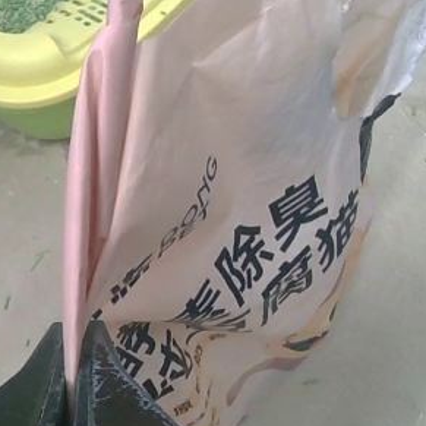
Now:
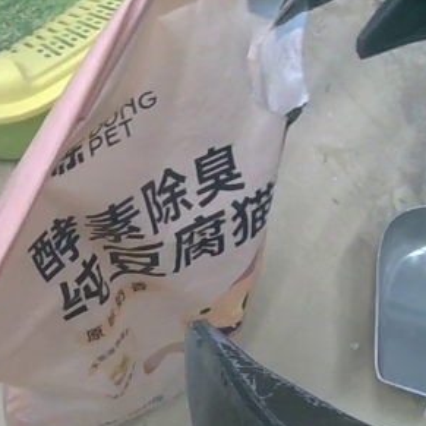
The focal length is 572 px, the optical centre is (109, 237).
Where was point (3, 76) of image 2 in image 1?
[39, 54]
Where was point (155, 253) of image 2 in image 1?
moved
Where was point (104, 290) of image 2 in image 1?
moved
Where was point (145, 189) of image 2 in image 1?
moved
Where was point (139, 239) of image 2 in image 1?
moved
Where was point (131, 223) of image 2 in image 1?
moved
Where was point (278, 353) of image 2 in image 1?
[368, 344]
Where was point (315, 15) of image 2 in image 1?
out of view
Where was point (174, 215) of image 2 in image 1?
moved
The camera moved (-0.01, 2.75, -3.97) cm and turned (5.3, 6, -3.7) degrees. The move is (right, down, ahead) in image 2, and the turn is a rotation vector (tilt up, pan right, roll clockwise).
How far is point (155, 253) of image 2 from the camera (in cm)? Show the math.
In image 1: it moved, so can't triangulate
Depth by eye ≈ 24.6 cm
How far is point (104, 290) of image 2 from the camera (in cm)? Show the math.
In image 1: it moved, so can't triangulate
Depth by eye ≈ 24.9 cm
